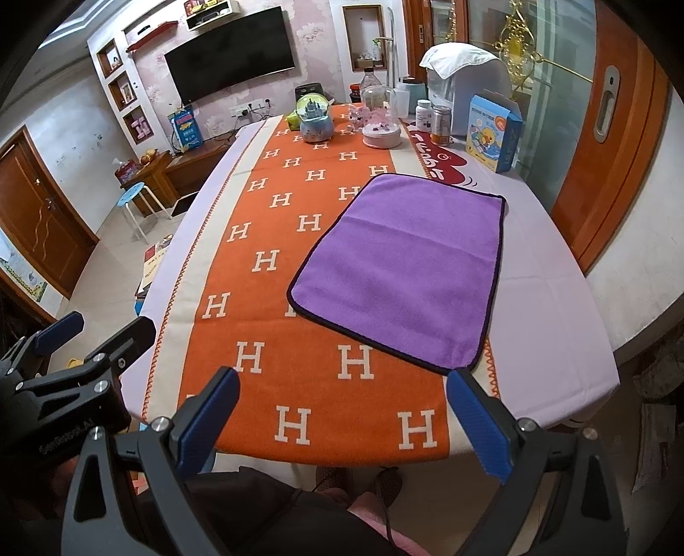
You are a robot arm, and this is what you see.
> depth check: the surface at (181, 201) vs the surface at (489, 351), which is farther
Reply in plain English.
From the camera's viewpoint, the farther of the surface at (181, 201) and the surface at (489, 351) is the surface at (181, 201).
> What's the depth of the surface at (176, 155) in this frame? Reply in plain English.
Looking through the camera, the surface at (176, 155) is about 196.3 cm away.
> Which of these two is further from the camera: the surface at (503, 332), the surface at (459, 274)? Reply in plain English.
Comparing how far the surface at (503, 332) and the surface at (459, 274) are from the camera, the farther is the surface at (459, 274).
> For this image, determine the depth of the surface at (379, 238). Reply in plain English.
The surface at (379, 238) lies at roughly 42.4 cm from the camera.
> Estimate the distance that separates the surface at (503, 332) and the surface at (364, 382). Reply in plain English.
From the surface at (503, 332) to the surface at (364, 382) it is 20.4 cm.
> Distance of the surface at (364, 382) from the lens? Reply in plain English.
The surface at (364, 382) appears at a camera distance of 30.6 cm.
